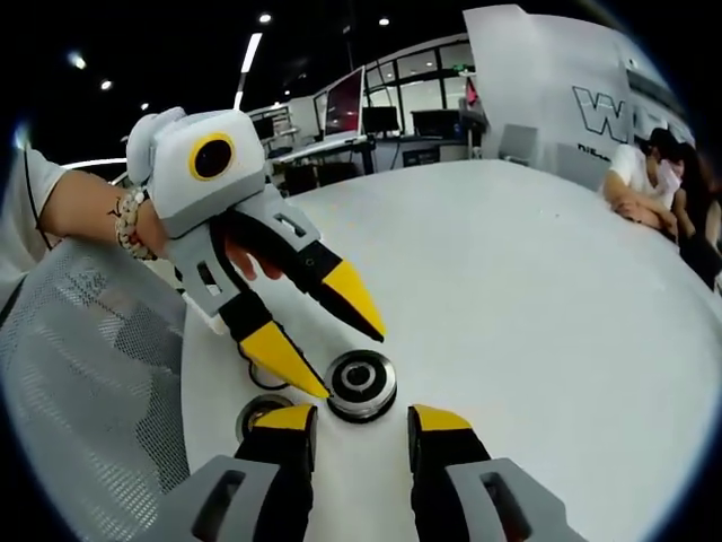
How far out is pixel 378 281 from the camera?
227mm

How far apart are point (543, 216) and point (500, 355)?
13.10 inches

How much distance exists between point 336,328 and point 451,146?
2411 millimetres

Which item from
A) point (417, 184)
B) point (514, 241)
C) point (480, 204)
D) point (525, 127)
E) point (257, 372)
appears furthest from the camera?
point (525, 127)

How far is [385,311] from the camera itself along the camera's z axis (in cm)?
19.5

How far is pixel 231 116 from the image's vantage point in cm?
8.9

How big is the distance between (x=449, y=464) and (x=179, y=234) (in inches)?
6.74

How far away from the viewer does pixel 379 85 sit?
315.5cm

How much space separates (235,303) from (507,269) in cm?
24.3

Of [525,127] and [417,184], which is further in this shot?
[525,127]

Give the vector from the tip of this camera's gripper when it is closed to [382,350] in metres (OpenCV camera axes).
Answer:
(0.010, -0.019, 0.038)

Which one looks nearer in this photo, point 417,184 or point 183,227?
point 183,227

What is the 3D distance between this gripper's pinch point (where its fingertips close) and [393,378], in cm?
1.7

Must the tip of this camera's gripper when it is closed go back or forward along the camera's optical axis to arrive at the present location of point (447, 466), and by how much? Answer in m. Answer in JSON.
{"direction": "back", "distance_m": 0.072}

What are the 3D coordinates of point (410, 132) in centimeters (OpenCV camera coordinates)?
(77.5, -261.2, 329.1)

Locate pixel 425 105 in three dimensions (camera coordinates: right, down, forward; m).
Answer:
(0.975, -2.877, 2.814)

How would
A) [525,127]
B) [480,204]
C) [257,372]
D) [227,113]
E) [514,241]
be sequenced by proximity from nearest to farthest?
[227,113] → [257,372] → [514,241] → [480,204] → [525,127]

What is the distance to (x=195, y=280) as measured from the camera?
109 millimetres

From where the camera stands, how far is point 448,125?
225.5 centimetres

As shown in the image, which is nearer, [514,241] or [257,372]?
[257,372]

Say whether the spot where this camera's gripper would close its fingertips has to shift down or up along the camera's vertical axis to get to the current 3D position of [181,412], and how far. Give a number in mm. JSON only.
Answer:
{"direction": "down", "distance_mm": 40}

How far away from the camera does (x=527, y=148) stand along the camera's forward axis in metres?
1.451

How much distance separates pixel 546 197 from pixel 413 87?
3.891 metres

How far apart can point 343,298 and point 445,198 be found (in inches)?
14.29

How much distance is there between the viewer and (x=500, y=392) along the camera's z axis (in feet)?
0.401

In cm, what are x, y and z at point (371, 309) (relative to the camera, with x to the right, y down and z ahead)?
(0.5, 1.1, 13.5)

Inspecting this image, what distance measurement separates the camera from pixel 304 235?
0.466 ft
